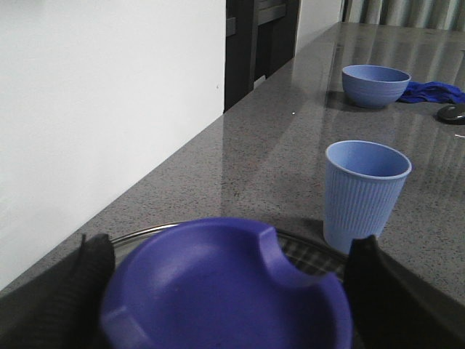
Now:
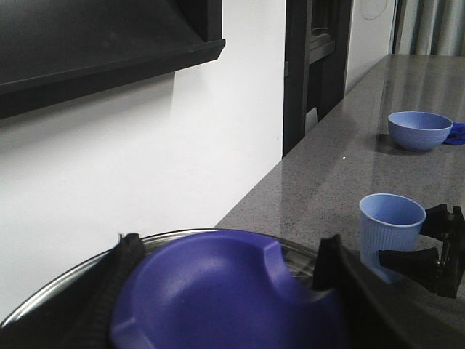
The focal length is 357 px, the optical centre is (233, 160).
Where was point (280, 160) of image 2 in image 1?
[221, 114]
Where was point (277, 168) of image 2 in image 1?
[216, 123]
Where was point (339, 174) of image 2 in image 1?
[288, 129]
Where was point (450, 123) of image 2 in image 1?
[408, 77]
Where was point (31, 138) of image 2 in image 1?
out of view
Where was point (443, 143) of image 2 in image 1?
[398, 101]
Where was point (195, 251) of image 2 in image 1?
moved
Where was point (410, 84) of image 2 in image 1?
[361, 48]
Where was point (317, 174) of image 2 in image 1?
[263, 130]
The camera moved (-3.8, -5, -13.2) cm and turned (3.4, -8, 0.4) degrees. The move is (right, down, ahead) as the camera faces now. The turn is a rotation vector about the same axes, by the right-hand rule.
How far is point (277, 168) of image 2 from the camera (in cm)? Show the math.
Match in image 1: (216, 123)
Lens distortion: small
Corrected for the turn = (216, 123) rotated by (-3.4, 8, -0.4) degrees = (266, 144)
Shift in y = 144 − 168 = -24 px
Pixels from centre = 144 − 160 = -16 px
Depth = (focal length × move down − pixels from centre × move ahead) ÷ shift = (357 × (-5) − (-16) × (-13.2)) ÷ (-24) = (-1785 − 211.2) ÷ (-24) = -1996.2 ÷ (-24) = 83.2 cm
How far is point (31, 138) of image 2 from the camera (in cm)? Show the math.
Match in image 1: out of view, so can't triangulate
Estimated depth ≈ 30.2 cm
